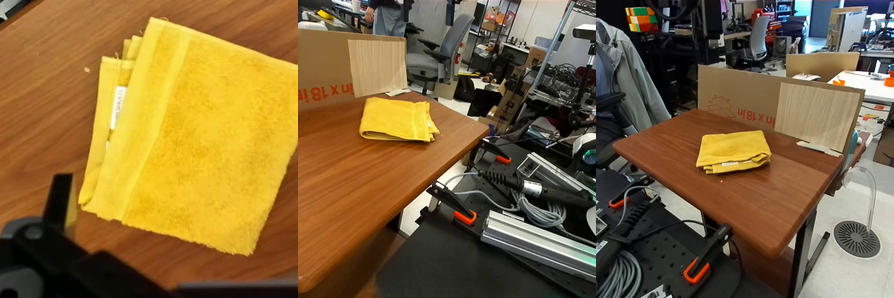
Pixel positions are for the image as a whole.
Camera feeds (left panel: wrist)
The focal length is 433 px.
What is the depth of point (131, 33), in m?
0.394
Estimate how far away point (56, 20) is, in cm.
39.9
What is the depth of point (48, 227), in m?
0.118
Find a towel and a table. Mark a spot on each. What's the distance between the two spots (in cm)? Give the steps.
Towel: at (208, 132), depth ≈ 39.5 cm
Table: at (7, 120), depth ≈ 43.2 cm
Offset across the image ≈ 19.3 cm
Depth offset = 43.2 - 39.5 = 3.7 cm
Straight-line distance = √(offset across the image² + depth offset²) = √(19.3² + 3.7²) = 19.7 cm
